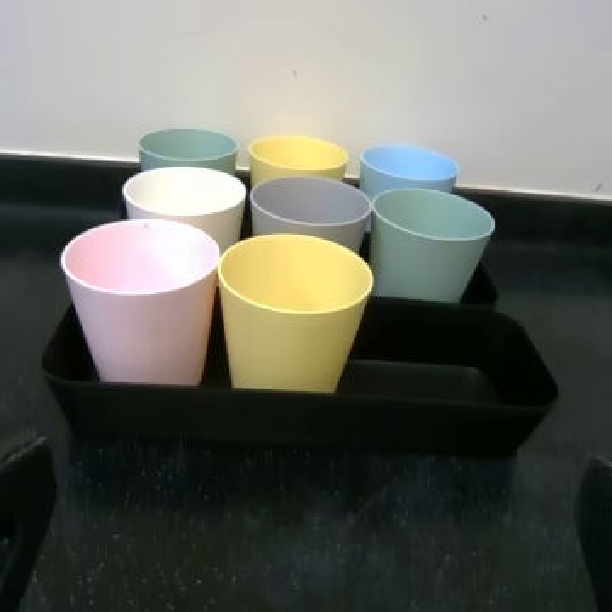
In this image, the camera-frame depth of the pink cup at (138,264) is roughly 30.5 centimetres.
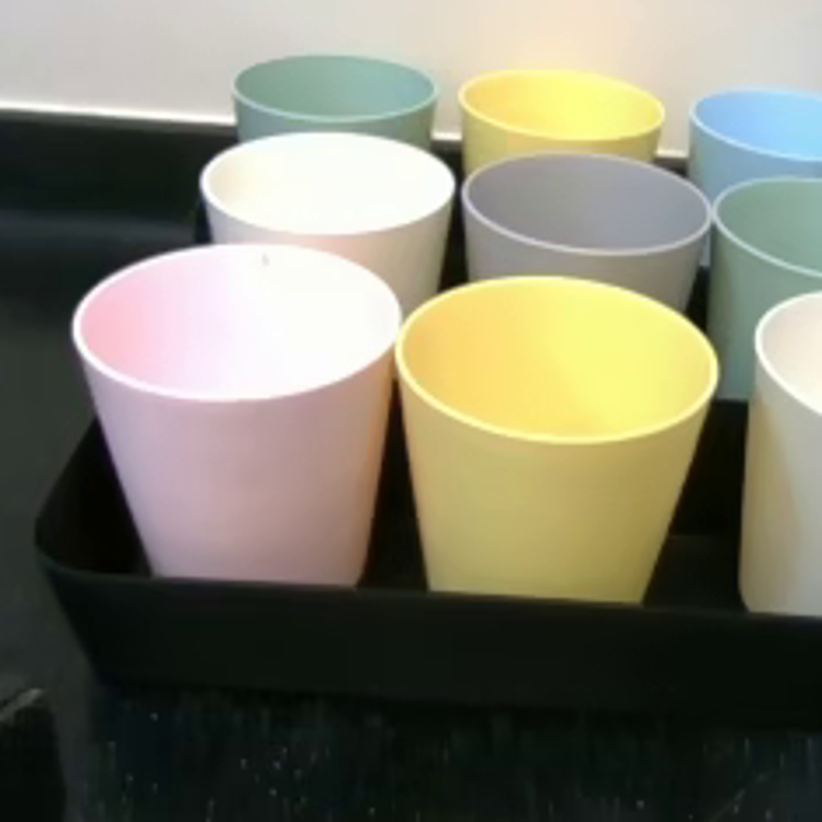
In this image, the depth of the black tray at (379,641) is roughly 27.0 centimetres.
